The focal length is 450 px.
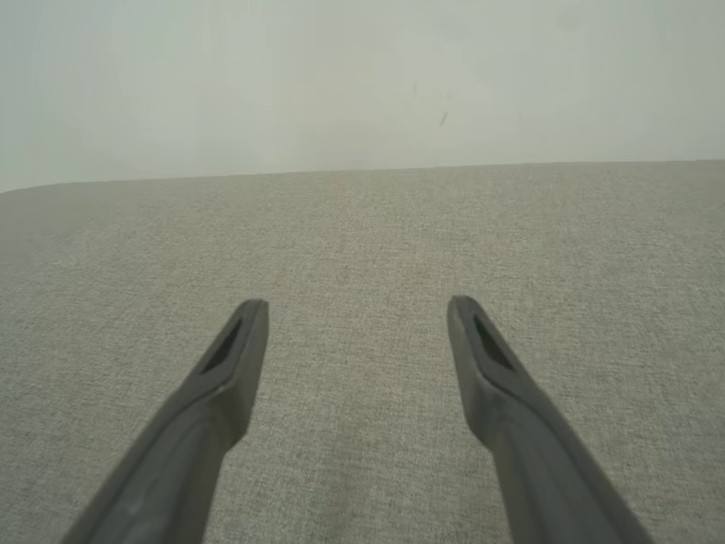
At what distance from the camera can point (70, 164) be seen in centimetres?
71.5

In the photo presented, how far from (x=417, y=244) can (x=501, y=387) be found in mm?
202

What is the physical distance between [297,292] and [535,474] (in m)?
0.20

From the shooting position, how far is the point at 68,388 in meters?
0.21

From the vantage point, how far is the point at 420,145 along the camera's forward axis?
0.57 metres

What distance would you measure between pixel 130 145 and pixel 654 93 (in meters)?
0.67

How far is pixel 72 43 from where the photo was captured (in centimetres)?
61.1

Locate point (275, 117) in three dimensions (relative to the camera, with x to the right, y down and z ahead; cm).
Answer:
(-11.1, -19.8, 59.7)

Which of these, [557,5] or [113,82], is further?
[113,82]

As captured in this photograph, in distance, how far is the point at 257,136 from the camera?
0.62 meters

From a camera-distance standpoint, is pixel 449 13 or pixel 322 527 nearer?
pixel 322 527

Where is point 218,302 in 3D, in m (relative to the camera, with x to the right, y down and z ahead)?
(-0.080, 0.017, 0.251)

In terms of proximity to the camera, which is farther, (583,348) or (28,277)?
(28,277)

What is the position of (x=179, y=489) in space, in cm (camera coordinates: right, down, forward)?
(-2.7, 3.2, 6.4)

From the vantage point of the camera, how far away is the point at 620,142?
0.50 meters

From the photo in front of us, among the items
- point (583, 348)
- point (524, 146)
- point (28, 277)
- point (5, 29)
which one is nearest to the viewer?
point (583, 348)

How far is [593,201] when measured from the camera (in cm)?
29.8

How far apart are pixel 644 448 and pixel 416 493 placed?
0.273 ft

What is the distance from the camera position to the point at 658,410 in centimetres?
16.3

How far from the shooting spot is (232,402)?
0.271 ft

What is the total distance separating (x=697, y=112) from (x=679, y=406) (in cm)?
43.7

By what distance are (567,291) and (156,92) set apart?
0.60 metres

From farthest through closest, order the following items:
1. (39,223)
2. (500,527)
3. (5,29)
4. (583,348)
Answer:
(5,29)
(39,223)
(583,348)
(500,527)
